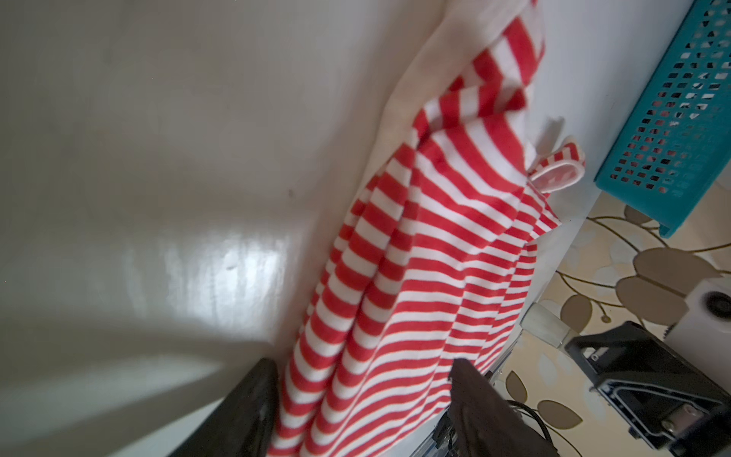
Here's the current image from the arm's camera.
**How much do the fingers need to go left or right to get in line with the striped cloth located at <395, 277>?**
0.4 inches to the right, roughly.

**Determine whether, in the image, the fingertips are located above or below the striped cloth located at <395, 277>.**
In the image, the fingertips are below the striped cloth located at <395, 277>.

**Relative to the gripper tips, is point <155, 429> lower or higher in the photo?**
In the photo, point <155, 429> appears lower than the gripper tips.

